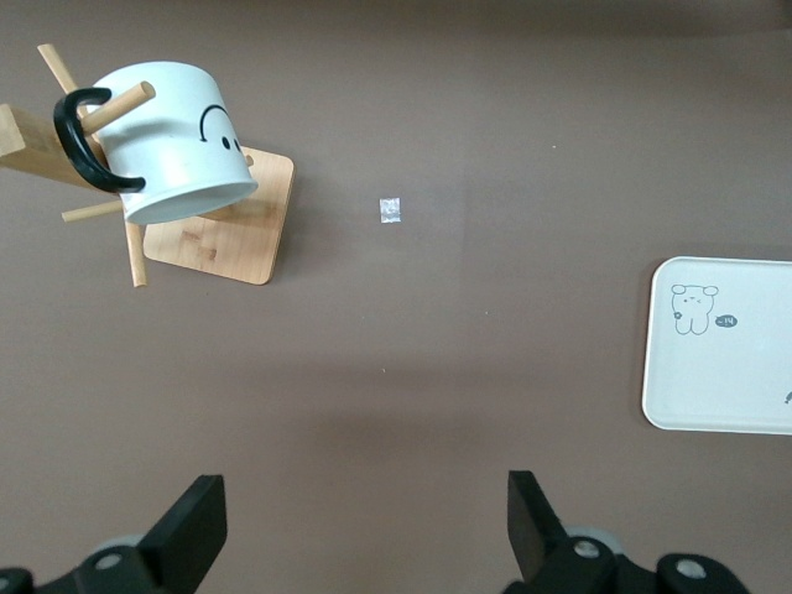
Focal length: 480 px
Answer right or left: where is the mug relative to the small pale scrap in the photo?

left

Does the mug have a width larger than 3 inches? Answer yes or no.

yes

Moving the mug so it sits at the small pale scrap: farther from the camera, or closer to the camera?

farther

